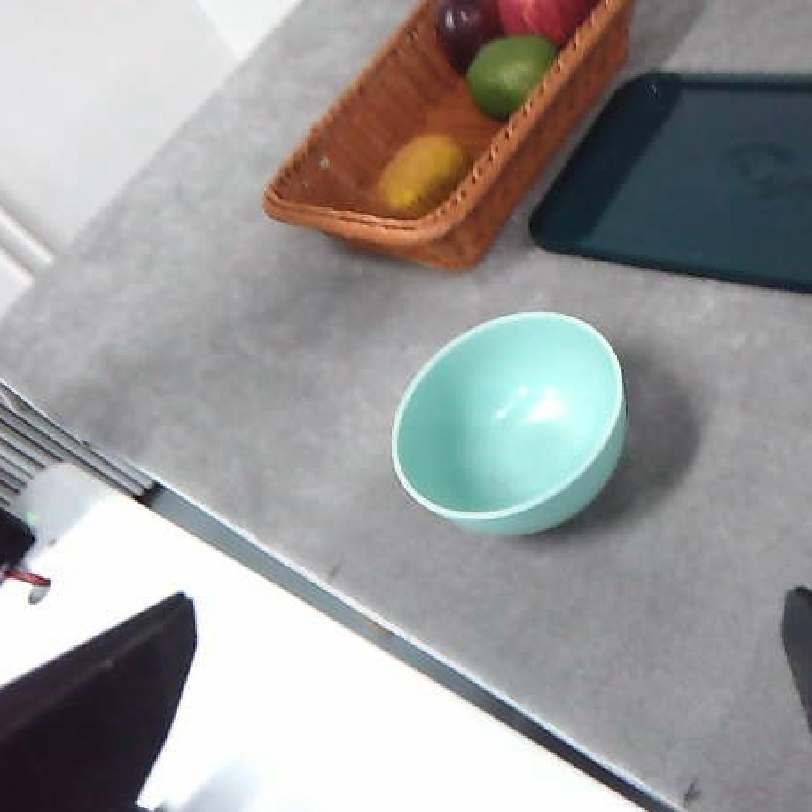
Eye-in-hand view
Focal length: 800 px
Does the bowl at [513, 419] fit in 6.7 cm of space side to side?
no
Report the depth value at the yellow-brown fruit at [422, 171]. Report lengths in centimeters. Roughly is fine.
about 53 cm
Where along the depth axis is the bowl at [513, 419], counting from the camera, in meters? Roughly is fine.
about 0.44 m
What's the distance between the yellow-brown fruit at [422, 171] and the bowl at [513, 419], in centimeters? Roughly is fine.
about 20 cm
